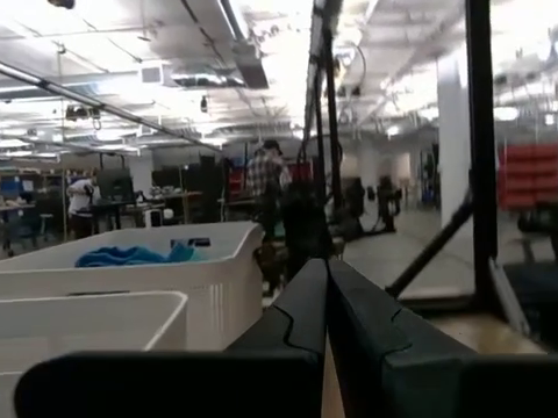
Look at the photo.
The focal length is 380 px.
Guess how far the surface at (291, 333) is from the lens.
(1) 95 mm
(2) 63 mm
2
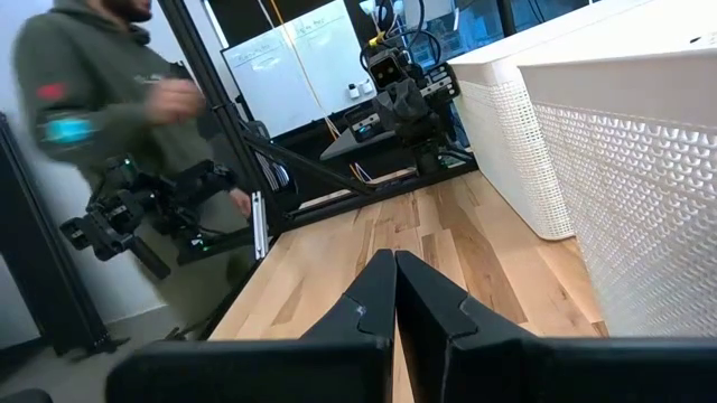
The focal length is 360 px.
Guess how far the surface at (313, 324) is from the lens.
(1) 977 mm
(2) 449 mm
2
